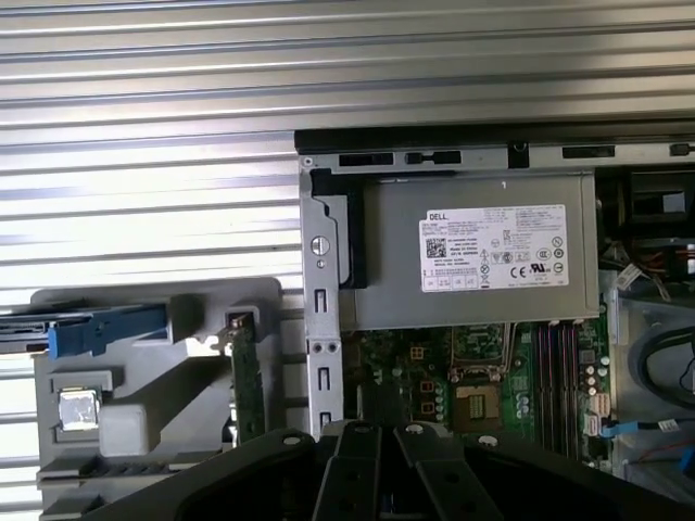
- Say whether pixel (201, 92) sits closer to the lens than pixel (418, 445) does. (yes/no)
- no
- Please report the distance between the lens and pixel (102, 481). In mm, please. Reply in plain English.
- It's roughly 369 mm from the lens.
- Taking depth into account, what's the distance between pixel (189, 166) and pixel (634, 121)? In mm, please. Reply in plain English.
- It's about 394 mm.
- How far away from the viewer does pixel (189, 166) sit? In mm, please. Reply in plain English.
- 376 mm or so.
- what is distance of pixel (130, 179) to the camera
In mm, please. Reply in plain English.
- I'd estimate 377 mm.
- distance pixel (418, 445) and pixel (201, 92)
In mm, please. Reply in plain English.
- I get 364 mm.
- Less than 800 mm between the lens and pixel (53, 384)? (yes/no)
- yes
